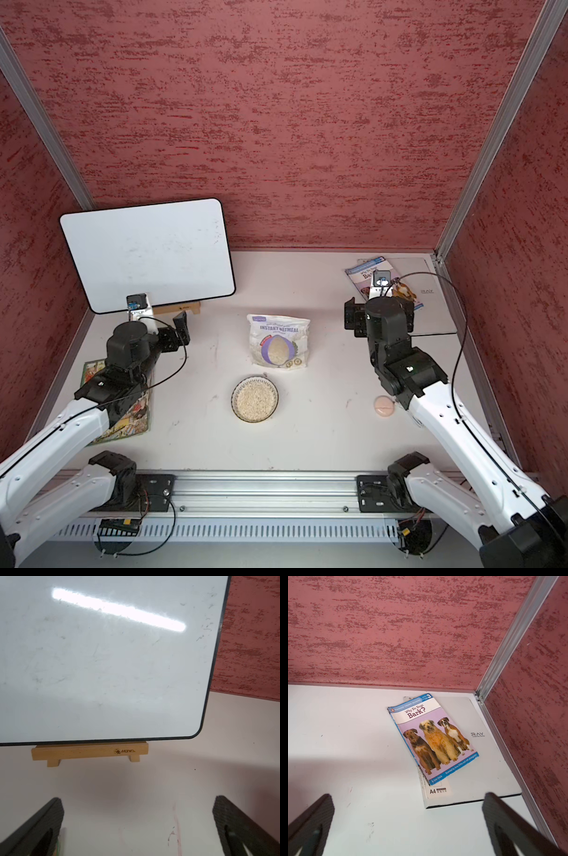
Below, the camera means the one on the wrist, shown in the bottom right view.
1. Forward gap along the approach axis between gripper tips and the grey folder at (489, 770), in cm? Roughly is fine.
23 centimeters
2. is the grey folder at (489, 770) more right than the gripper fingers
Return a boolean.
True
